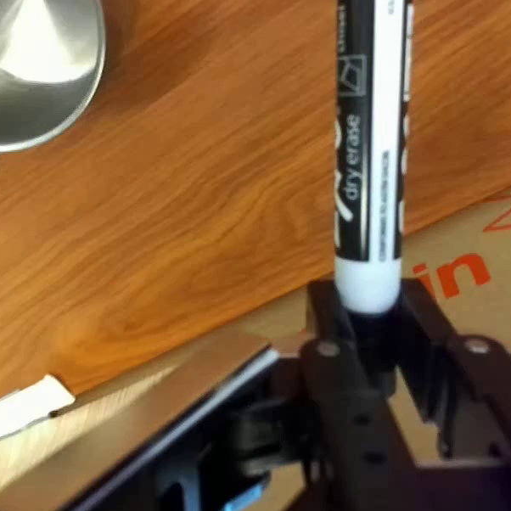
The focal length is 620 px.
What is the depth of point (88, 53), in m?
0.269
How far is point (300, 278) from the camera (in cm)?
33.2
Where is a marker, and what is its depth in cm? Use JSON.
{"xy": [365, 92], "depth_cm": 14.1}
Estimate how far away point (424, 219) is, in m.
0.309
